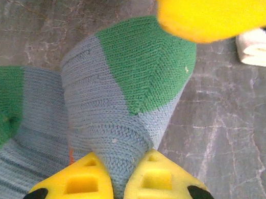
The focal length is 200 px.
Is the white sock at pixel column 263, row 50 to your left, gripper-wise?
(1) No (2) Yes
1
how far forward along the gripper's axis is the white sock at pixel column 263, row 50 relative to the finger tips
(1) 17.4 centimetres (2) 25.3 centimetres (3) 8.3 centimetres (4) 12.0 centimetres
3
